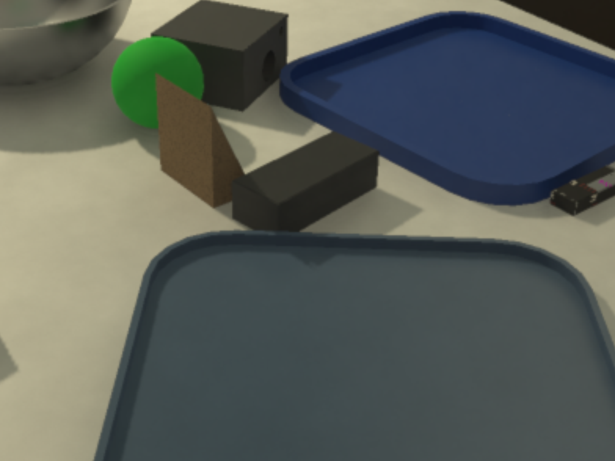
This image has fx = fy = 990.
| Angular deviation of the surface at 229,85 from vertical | 0 degrees |
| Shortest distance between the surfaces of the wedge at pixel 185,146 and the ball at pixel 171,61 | 3 cm |
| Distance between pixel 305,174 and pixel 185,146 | 8 cm |
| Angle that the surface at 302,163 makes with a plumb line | 90 degrees |
